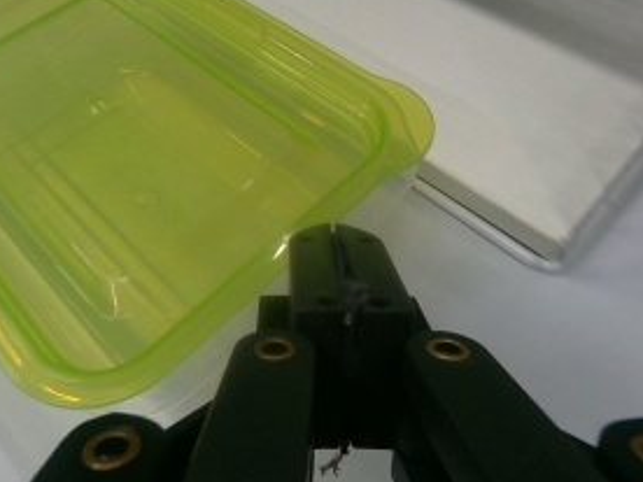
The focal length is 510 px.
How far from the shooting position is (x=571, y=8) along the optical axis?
0.680 feet

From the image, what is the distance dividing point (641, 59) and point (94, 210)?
0.202 metres

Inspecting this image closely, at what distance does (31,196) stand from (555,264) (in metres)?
0.174

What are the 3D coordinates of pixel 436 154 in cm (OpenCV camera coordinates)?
(3.7, -2.8, 16.9)

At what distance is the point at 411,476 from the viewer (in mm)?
75

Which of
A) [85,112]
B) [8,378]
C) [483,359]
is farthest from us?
[85,112]

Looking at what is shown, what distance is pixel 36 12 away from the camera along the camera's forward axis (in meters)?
0.213

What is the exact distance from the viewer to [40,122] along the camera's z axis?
186mm

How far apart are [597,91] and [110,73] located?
18.2cm

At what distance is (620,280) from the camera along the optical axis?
157mm

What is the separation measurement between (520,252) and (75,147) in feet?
0.518

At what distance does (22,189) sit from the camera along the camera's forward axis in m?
0.171

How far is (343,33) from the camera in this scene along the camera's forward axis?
0.662ft

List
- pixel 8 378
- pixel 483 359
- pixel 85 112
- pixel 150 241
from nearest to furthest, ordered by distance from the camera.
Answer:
1. pixel 483 359
2. pixel 8 378
3. pixel 150 241
4. pixel 85 112

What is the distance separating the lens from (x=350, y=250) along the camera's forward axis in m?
0.097

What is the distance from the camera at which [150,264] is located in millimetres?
159

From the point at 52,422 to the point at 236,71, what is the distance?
0.140m

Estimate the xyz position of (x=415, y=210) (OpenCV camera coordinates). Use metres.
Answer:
(0.031, -0.010, 0.172)

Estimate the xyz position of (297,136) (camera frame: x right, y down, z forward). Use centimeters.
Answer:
(-0.9, -3.8, 18.4)

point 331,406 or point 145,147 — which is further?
point 145,147

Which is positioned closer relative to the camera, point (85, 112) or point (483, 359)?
point (483, 359)

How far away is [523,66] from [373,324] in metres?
0.149

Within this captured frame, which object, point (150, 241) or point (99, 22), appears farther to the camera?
point (99, 22)
